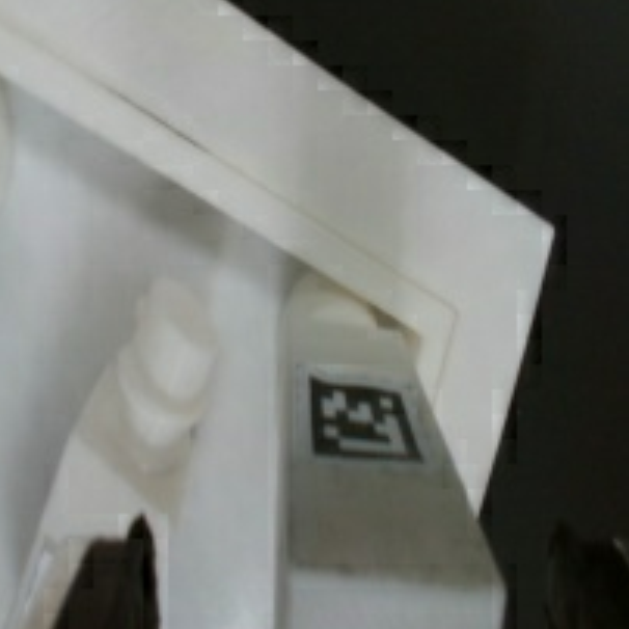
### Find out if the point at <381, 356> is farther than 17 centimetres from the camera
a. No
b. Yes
a

